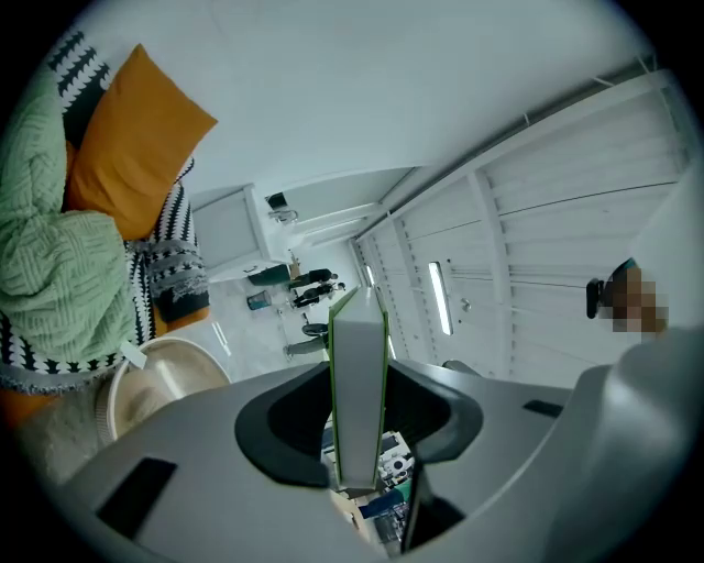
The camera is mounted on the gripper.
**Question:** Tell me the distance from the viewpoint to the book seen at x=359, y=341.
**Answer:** 3.5 inches

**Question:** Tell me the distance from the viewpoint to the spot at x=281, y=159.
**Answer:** 30.4 inches

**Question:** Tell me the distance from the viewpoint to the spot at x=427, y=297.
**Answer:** 123.7 inches

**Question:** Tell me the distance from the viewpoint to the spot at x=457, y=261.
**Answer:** 83.3 inches

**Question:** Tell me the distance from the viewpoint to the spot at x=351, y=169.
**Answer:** 45.9 inches

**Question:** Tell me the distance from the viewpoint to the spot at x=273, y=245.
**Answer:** 43.9 inches

